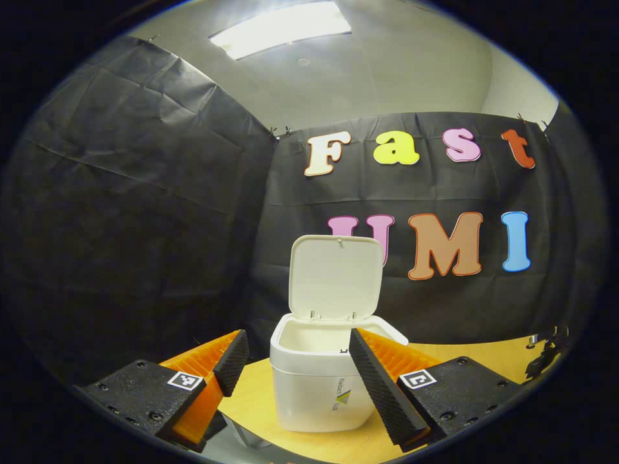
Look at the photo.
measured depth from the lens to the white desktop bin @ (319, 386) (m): 0.23
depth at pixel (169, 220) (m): 0.57
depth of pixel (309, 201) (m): 1.04
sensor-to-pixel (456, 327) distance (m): 0.62
